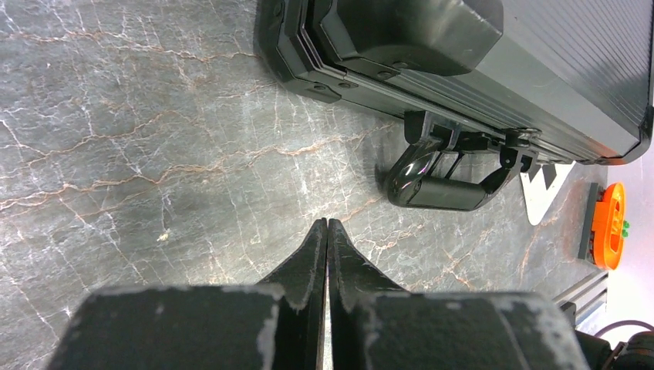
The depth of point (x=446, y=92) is 15.7 centimetres.
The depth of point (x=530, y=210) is 40.2 centimetres.
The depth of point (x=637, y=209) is 59.9 centimetres.
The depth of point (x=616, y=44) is 21.9 centimetres.
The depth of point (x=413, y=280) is 27.3 centimetres.
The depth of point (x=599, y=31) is 19.8 centimetres.
